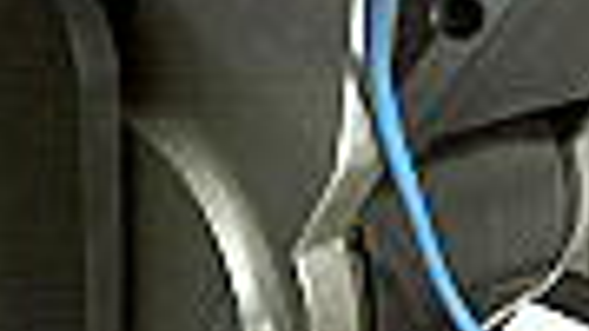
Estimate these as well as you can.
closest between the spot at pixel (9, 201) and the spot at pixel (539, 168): the spot at pixel (9, 201)
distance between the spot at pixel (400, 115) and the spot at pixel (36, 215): 4 inches
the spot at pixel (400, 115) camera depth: 5 inches
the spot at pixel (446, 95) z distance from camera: 5 inches
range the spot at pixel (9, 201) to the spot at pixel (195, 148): 2 inches
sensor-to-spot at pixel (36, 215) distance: 6 inches
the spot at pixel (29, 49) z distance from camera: 5 inches
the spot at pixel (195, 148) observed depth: 5 inches
